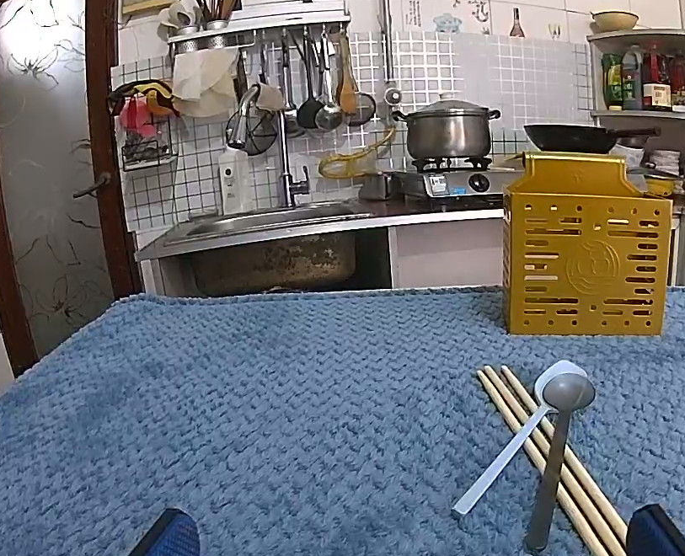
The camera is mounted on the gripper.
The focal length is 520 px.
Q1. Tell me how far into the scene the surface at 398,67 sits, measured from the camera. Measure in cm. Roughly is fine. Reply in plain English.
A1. About 173 cm from the camera.

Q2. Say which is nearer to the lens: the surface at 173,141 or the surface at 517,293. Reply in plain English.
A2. The surface at 517,293, I think.

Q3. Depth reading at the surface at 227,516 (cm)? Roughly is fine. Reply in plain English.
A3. Roughly 25 cm.

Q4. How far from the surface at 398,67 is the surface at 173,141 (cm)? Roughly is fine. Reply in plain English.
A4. They're about 81 cm apart.

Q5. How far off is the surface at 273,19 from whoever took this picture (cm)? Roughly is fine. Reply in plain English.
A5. Estimated at 156 cm.

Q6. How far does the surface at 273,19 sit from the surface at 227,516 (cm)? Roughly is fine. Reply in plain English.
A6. Estimated: 165 cm.

